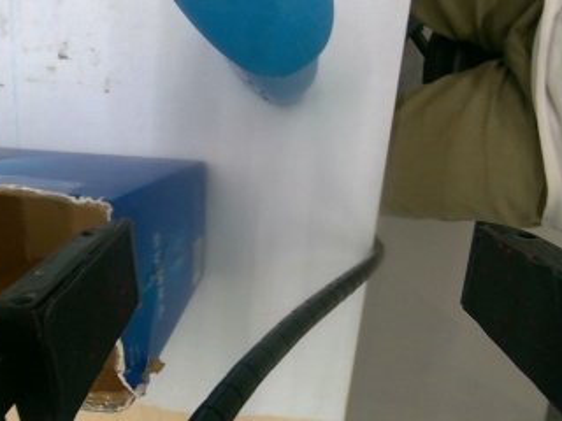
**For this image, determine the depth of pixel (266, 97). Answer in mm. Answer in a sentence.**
The distance between the lens and pixel (266, 97) is 278 millimetres.

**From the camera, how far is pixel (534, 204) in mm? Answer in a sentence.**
The camera is separated from pixel (534, 204) by 391 millimetres.

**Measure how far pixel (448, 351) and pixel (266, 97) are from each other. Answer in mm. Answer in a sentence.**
Measured point to point, pixel (448, 351) and pixel (266, 97) are 1022 millimetres apart.

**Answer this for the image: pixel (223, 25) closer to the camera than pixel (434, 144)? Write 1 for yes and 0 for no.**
1

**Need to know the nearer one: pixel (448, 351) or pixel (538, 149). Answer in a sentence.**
Between pixel (448, 351) and pixel (538, 149), the one more in the foreground is pixel (538, 149).

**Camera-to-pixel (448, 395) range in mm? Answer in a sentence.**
Looking through the camera, pixel (448, 395) is about 1090 millimetres away.

